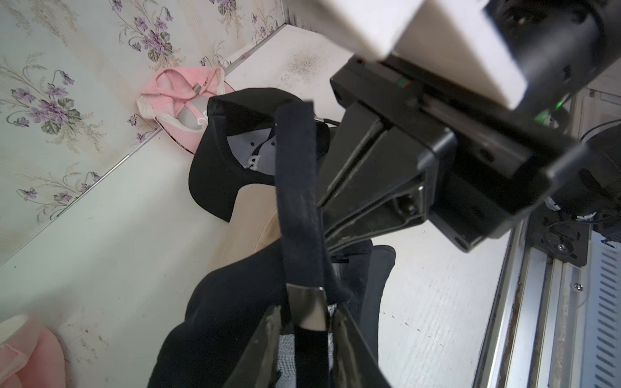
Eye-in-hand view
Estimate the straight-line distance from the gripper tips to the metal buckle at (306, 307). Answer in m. 0.013
